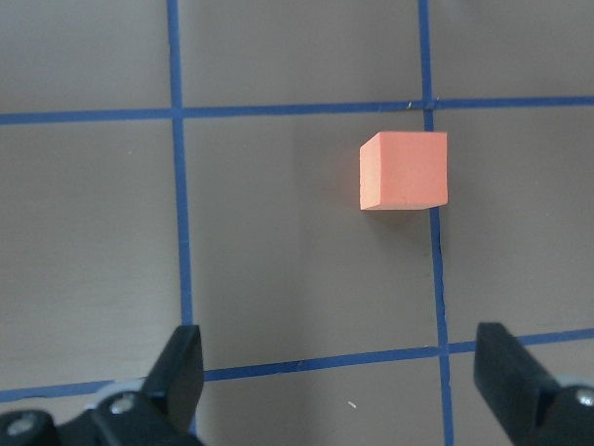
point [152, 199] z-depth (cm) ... 41.6
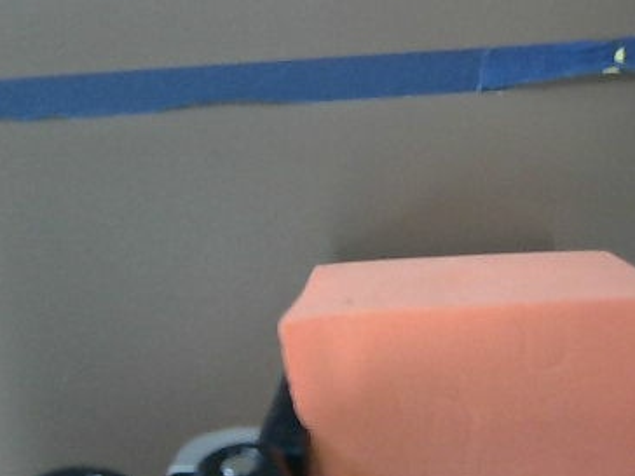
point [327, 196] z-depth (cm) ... 18.7
